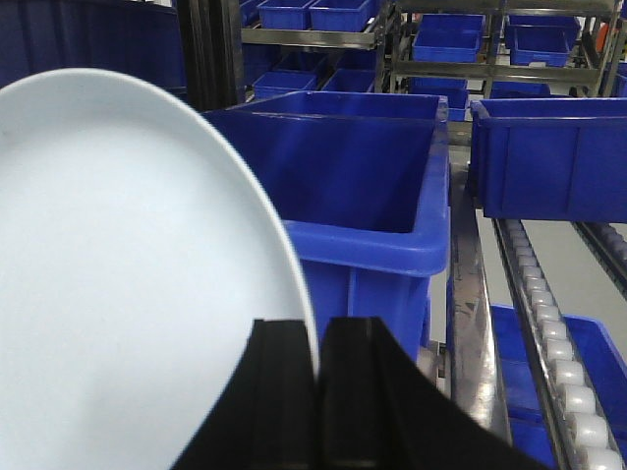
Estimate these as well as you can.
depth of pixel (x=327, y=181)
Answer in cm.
68.8 centimetres from the camera.

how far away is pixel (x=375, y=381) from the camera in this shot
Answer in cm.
It's roughly 9.6 centimetres from the lens.

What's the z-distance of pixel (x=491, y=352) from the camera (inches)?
It's roughly 16.1 inches from the lens.

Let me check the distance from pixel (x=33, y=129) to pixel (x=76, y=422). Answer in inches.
Straight line: 3.9 inches.

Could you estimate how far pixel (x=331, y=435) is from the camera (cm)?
I'd estimate 8.2 centimetres.

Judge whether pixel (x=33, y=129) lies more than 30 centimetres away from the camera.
Nope

